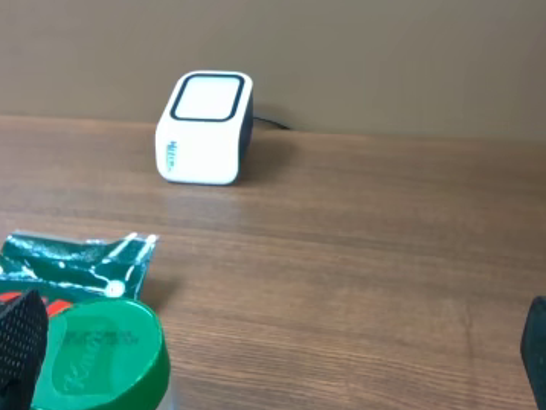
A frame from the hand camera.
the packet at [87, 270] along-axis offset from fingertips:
21.9 cm
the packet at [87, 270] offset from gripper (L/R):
Left by 14.8 cm
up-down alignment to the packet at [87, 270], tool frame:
Down by 16.9 cm
